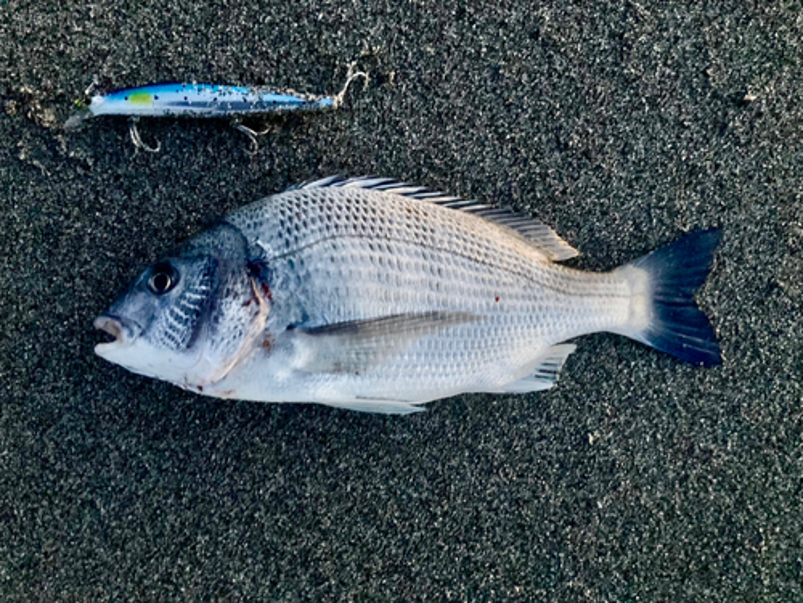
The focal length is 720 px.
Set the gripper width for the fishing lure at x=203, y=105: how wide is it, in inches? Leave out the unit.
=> 0.6
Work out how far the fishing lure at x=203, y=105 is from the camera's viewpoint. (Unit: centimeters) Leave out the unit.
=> 37.4
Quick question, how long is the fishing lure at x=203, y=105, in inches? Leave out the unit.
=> 6.2
